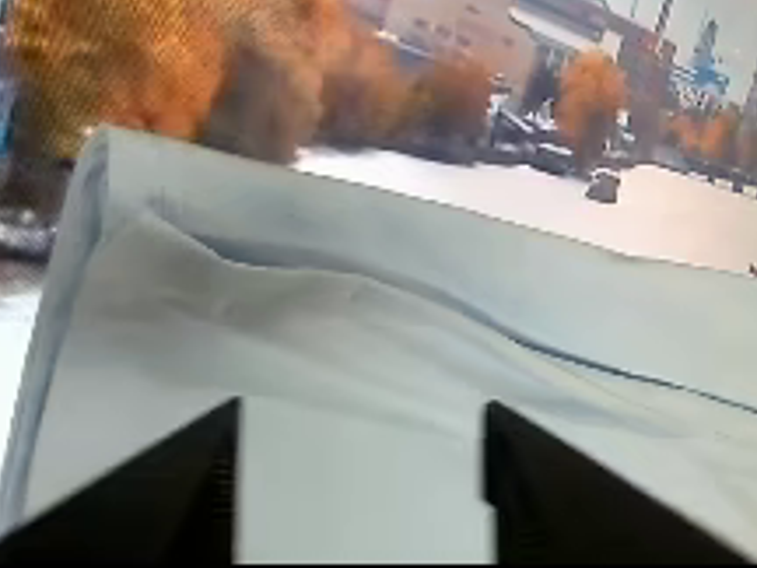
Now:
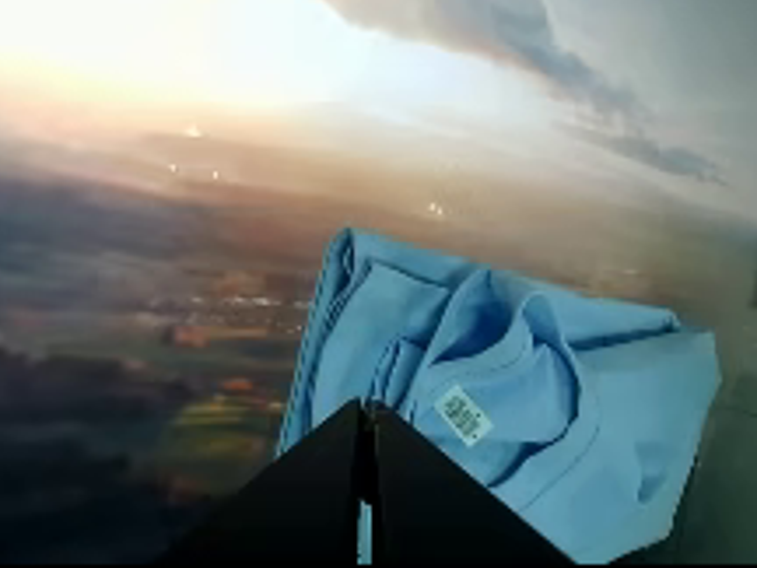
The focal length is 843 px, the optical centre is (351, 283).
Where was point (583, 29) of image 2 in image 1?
out of view
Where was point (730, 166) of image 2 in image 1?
out of view
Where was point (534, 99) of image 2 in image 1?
out of view
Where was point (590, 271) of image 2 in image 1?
out of view
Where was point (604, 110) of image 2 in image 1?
out of view
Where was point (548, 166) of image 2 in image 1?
out of view
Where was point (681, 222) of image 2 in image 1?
out of view
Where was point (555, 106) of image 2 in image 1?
out of view
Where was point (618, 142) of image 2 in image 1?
out of view
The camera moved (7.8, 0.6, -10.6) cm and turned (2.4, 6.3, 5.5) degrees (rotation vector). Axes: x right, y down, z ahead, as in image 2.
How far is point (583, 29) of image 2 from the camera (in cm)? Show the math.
Match in image 1: out of view, so can't triangulate
Depth by eye ≈ 60.4 cm
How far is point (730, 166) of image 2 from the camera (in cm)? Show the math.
Match in image 1: out of view, so can't triangulate
Depth by eye ≈ 74.3 cm
